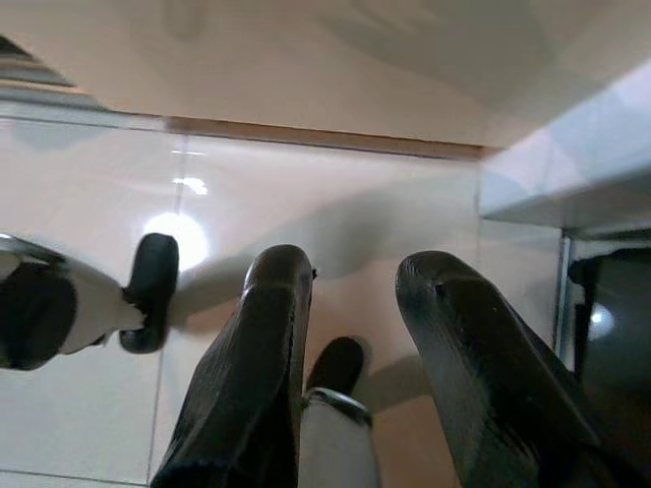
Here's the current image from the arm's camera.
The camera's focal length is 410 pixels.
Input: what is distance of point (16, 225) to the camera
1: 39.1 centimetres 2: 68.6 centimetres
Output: 2
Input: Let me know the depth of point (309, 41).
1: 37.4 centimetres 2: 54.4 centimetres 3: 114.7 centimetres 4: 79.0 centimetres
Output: 1
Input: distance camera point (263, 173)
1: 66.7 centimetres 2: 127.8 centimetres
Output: 1
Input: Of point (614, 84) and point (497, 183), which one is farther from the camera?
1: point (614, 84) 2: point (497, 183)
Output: 2
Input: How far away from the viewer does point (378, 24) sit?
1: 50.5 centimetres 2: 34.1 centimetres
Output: 2
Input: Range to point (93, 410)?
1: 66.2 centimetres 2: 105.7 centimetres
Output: 1
